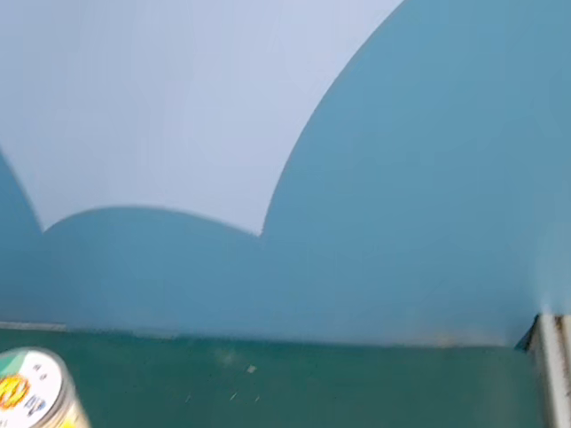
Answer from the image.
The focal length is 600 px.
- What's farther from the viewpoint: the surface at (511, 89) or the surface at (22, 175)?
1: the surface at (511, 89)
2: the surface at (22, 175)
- 2
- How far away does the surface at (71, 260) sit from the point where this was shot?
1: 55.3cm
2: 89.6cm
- 1
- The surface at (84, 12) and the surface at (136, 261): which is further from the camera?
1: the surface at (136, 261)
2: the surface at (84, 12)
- 1
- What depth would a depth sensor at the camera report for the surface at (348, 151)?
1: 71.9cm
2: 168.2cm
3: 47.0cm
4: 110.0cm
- 3
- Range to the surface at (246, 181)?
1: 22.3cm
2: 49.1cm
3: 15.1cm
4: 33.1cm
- 2
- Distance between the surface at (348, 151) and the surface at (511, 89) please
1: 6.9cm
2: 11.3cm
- 2
